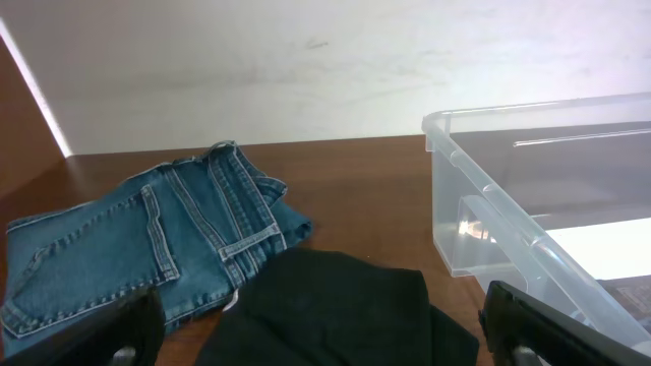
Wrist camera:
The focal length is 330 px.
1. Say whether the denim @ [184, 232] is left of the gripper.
Yep.
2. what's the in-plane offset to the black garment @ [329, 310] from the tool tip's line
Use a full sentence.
Lining up the fingers on the black garment @ [329, 310] means moving them 0.2 centimetres right and 12.5 centimetres down.
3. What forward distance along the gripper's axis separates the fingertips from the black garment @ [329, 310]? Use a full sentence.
In the gripper's forward direction, the gap from the tips to the black garment @ [329, 310] measures 11.2 centimetres.
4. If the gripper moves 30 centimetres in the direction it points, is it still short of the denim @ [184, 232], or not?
Nope.
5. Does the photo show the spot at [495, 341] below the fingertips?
Yep.
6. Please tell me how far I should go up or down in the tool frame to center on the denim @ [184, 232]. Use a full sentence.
The gripper's vertical error to the denim @ [184, 232], expressed in its own frame, is 11.9 centimetres down.
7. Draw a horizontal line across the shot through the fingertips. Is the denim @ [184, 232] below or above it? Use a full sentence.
In the shot, the denim @ [184, 232] is above the fingertips.
